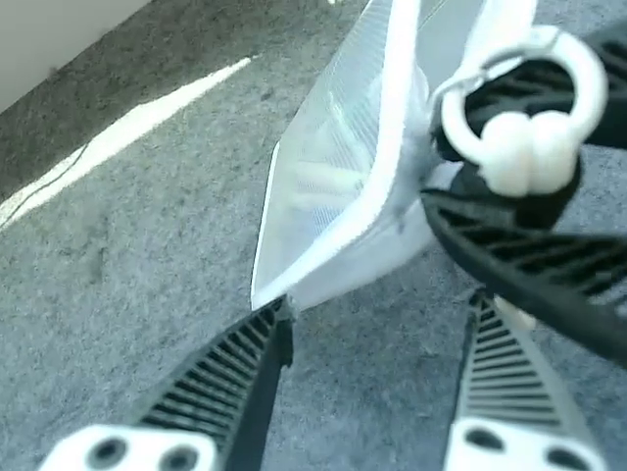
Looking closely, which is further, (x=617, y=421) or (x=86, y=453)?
(x=617, y=421)

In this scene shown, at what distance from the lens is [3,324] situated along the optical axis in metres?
0.351

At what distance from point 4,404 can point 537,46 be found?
39.7cm

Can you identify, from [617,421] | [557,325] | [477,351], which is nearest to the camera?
[557,325]

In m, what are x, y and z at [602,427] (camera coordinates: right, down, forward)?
(0.153, 0.102, 0.233)

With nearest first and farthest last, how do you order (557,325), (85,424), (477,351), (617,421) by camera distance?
(557,325) < (477,351) < (617,421) < (85,424)

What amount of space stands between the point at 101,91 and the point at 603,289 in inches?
17.46

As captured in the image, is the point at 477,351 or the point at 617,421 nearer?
the point at 477,351

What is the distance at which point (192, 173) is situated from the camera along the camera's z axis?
0.354 metres

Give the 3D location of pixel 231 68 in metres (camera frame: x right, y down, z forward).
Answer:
(-0.071, -0.143, 0.382)

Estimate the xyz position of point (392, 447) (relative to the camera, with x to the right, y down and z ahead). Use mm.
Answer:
(44, 120, 250)

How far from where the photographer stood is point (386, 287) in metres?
0.281

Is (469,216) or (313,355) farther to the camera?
(313,355)

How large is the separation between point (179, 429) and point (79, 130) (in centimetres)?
39.2

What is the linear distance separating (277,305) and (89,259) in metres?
0.278

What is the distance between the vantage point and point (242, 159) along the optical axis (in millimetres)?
344

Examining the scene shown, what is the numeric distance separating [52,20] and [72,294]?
25.2 cm

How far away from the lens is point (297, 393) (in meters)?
0.273

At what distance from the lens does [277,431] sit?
269 millimetres

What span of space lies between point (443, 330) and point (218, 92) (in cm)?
26.2

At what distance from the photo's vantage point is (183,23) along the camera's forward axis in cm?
41.8

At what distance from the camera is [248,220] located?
12.73 inches

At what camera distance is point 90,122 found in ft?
1.322
